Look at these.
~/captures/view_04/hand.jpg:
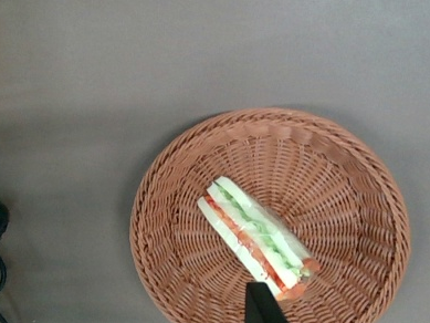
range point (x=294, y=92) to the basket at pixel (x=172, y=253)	24 centimeters
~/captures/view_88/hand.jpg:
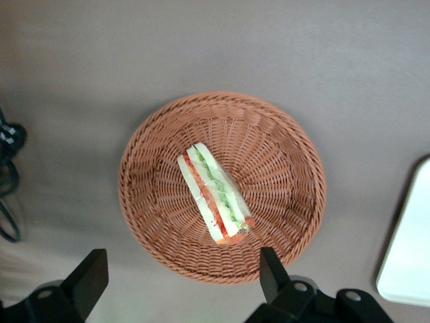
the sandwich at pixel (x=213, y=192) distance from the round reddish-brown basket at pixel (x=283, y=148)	13 centimeters
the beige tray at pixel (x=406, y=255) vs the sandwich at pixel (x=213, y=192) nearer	the sandwich
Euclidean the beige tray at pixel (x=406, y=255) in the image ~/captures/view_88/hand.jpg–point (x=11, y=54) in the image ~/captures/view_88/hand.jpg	70 centimeters
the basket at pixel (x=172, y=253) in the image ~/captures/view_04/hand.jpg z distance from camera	53 centimeters
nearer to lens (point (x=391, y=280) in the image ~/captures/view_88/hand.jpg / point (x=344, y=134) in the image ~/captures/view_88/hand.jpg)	point (x=344, y=134) in the image ~/captures/view_88/hand.jpg
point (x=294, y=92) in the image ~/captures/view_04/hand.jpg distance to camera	48 centimeters
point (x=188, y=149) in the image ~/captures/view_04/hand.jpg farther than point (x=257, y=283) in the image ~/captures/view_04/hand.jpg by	32 centimeters
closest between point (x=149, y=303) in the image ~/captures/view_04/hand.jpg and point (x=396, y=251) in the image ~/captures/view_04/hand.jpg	point (x=396, y=251) in the image ~/captures/view_04/hand.jpg
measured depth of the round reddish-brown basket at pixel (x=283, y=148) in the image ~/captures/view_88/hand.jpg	38 centimeters
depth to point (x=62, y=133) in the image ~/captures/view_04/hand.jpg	51 centimeters
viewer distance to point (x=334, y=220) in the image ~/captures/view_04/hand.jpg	50 centimeters
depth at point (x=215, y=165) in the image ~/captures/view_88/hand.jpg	35 centimeters
